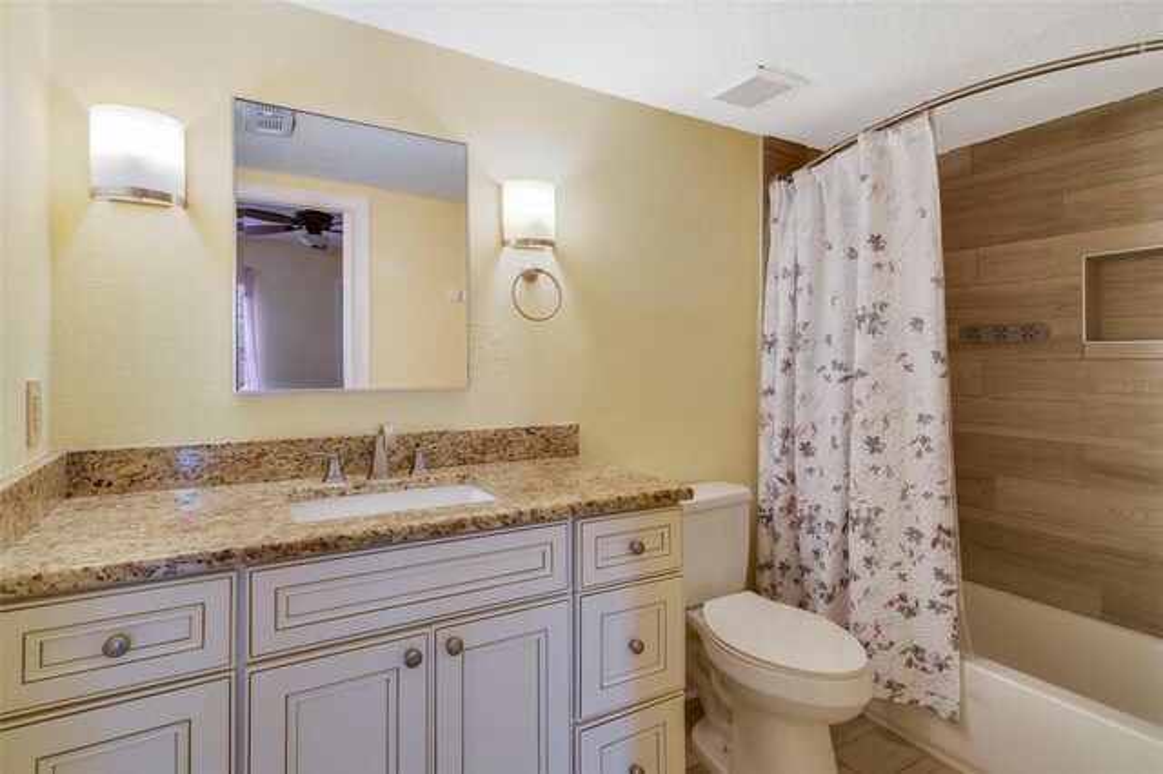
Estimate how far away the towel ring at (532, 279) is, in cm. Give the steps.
Opposite edges: (536, 266), (536, 322)
True span ≈ 18.5 cm
Span in pixels = 322 − 266 = 56 px
Focal length ≈ 580 px
Depth = focal length × true span / span in pixels = 580 × 18.5 / 56 = 191.6 cm
